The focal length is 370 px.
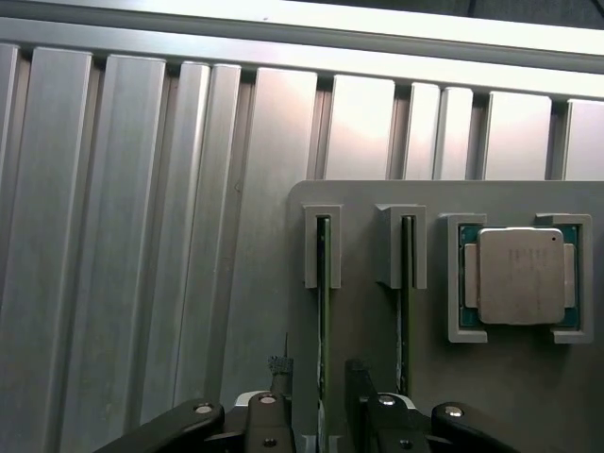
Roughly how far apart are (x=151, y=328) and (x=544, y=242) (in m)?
0.191

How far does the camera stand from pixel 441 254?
0.176 meters

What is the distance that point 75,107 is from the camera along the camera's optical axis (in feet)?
0.629

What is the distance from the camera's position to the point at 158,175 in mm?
190

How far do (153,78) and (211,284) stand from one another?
111 mm

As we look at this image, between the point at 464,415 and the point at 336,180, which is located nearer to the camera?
the point at 464,415

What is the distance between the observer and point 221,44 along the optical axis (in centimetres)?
19.1

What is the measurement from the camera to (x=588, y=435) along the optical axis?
0.175m

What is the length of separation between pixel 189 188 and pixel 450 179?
13.2 centimetres

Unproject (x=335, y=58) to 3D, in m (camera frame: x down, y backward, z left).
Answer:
(-0.089, -0.190, -0.018)

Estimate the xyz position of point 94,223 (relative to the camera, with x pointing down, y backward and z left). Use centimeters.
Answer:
(-0.4, -19.0, 10.6)

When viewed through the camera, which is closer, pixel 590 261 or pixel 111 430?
pixel 590 261

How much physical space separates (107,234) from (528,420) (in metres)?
0.227

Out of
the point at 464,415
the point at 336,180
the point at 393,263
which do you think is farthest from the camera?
the point at 336,180

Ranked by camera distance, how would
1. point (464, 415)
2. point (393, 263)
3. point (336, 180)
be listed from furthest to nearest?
point (336, 180)
point (393, 263)
point (464, 415)

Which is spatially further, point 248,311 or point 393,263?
point 248,311

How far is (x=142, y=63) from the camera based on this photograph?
0.192 metres

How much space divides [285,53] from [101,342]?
0.576ft

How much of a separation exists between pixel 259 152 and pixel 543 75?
0.150 m

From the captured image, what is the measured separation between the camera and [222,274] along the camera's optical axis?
0.188 m

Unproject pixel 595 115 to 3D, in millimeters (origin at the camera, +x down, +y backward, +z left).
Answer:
(-58, -186, -150)

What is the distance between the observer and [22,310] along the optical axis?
189 mm

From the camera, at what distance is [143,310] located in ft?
0.617
